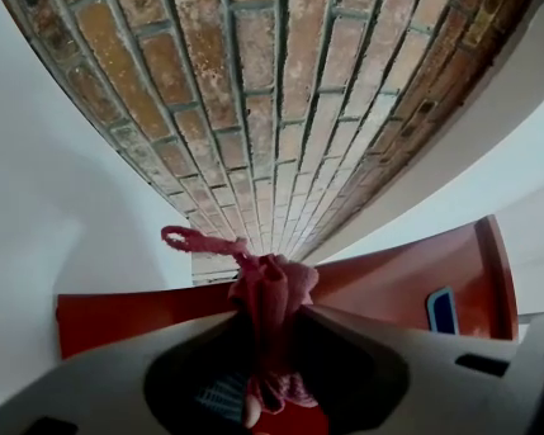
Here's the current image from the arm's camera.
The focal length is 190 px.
(1) The point at (293,240) or the point at (114,225), farther from camera? Tell me briefly.
Solution: The point at (293,240) is the farther one.
(2) distance from camera to the point at (135,208) in centimetres? Tell me briefly.
Solution: The point at (135,208) sits about 34.1 cm away.
(3) quick q: the point at (146,124) under 10 cm from the cam? Reply YES or NO.
Solution: NO
(4) Q: distance between the point at (146,124) and the point at (293,240) in centimetres? Tell me briefly.
Solution: roughly 103.9 cm
(5) what is distance of the point at (160,292) to the camera
I need it in centimetres. Tell me briefly.
Solution: Looks like 14.2 cm.
(6) farther from camera: the point at (321,154) or the point at (231,226)? Tell me briefly.
Solution: The point at (231,226), by depth.
(7) Distance, the point at (321,154) to the point at (114,225) in centimetres? Tell me briefly.
Solution: About 44.1 cm.
(8) What is the direct line distance between the point at (231,226) and the point at (160,292) in centimetres? Tell me briefly.
Solution: Estimated: 64.4 cm.
